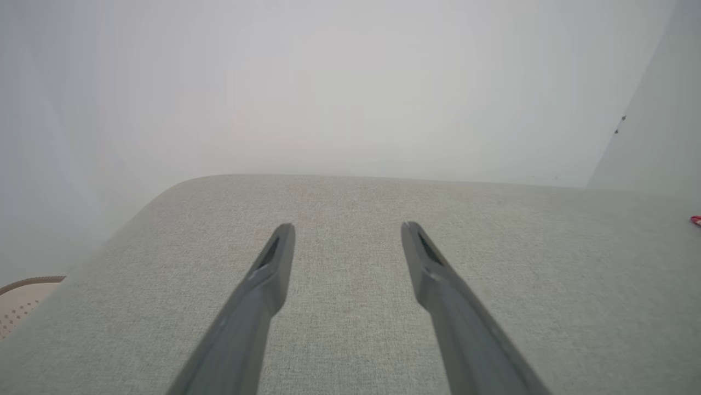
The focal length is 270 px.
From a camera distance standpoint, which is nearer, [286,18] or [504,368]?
[504,368]

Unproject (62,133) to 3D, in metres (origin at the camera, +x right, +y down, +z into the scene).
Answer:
(-0.717, -0.137, 0.638)

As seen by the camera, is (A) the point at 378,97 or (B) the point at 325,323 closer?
(B) the point at 325,323

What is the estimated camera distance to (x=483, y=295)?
258mm

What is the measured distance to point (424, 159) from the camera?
0.68 meters

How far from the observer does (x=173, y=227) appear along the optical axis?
359 millimetres

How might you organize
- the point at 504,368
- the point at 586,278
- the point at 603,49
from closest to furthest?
the point at 504,368, the point at 586,278, the point at 603,49

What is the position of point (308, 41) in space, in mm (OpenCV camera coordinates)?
(-83, -299, 544)

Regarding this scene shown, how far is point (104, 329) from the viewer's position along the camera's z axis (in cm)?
22.5

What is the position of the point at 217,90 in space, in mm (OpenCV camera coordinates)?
(-296, -220, 597)

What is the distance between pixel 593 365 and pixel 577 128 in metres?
0.67

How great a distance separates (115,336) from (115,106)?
61.8 centimetres

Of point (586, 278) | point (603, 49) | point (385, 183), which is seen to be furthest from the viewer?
point (603, 49)

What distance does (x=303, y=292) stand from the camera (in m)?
0.26

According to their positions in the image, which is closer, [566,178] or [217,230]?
[217,230]

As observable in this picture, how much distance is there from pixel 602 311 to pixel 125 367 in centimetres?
42.0

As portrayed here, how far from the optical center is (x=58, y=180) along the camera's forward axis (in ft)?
2.17

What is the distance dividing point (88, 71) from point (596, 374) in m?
0.96

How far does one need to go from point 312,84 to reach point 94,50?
18.72 inches

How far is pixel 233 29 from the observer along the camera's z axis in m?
0.54

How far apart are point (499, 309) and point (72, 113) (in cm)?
93.7

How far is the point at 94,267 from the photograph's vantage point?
300 mm

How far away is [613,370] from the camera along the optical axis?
0.671 ft
